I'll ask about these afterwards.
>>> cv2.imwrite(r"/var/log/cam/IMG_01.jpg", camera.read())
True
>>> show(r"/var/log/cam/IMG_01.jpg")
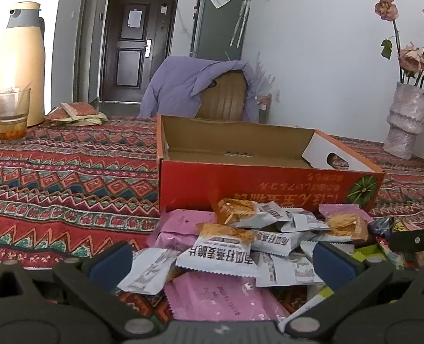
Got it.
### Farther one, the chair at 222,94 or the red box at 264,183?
chair

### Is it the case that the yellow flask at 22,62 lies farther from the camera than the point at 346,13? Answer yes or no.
No.

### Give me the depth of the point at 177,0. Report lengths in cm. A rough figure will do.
409

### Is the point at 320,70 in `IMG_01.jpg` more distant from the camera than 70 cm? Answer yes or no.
Yes.

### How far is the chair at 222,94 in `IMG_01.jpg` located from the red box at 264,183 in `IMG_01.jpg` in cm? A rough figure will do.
105

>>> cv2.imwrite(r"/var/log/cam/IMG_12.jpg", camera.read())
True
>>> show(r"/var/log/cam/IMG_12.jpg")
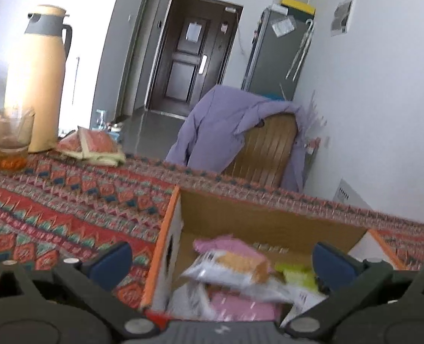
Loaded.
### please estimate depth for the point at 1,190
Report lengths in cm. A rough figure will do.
36

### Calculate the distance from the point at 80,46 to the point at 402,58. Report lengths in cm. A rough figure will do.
262

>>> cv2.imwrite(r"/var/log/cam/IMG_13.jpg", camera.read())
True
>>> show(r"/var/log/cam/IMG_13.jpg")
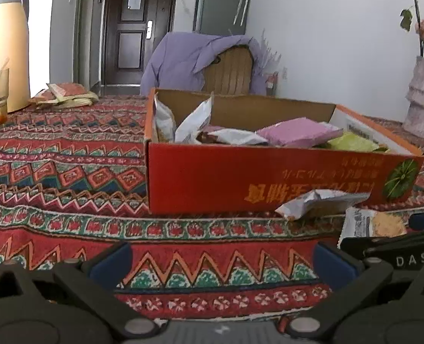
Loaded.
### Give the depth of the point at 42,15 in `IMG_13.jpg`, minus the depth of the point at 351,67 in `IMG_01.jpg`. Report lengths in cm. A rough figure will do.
76

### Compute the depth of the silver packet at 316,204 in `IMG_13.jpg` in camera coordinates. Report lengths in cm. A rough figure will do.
22

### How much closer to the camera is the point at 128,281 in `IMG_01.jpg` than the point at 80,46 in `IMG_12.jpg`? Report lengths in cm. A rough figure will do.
213

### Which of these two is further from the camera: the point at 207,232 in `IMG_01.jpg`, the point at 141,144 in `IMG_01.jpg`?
point at 141,144 in `IMG_01.jpg`

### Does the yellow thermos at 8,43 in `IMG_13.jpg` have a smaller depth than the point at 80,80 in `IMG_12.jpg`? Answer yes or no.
Yes.

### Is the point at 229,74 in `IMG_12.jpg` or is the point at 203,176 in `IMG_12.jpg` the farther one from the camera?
point at 229,74 in `IMG_12.jpg`

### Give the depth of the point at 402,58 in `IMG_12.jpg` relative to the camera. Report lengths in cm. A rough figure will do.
111

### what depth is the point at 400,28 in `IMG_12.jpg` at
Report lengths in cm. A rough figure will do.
113

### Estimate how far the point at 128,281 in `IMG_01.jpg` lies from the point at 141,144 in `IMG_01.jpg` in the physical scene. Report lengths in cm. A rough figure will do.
39

